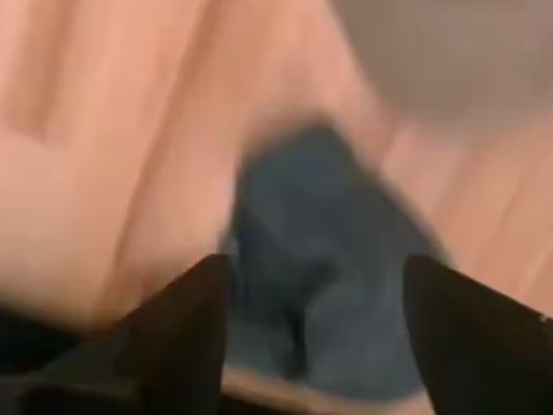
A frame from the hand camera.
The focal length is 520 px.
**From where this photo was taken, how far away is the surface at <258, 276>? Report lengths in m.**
0.340 m

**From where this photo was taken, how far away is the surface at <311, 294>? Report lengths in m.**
0.338 m

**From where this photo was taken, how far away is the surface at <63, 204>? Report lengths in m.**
0.330 m

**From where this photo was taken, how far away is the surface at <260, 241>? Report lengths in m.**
0.339 m

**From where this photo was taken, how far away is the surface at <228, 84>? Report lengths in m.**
0.313 m

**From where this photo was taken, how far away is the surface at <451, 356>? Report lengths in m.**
0.084 m

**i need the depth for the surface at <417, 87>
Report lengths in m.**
0.323 m

